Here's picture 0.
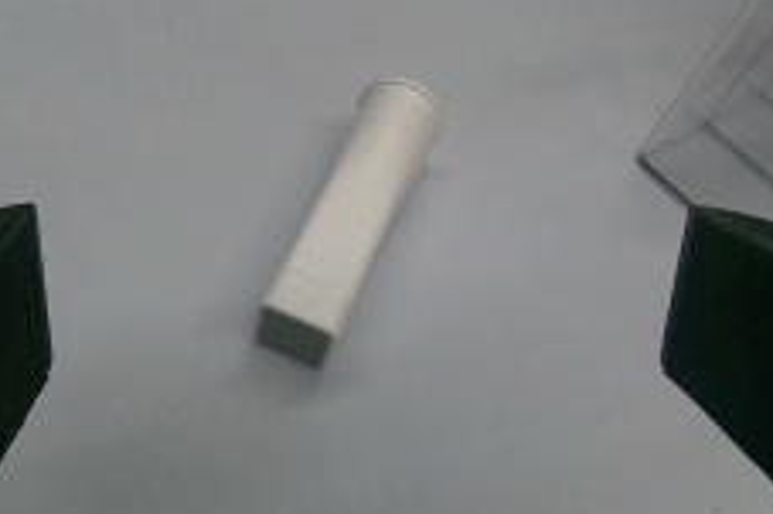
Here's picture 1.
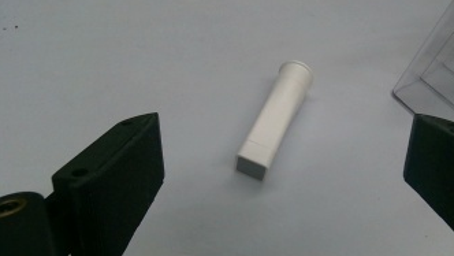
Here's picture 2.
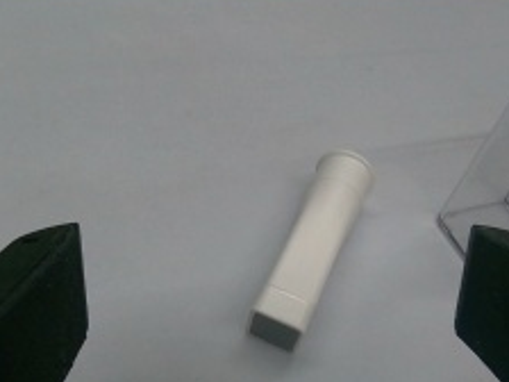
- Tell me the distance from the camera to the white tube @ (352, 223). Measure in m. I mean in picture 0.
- 0.187 m
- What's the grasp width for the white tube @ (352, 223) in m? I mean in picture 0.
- 0.019 m
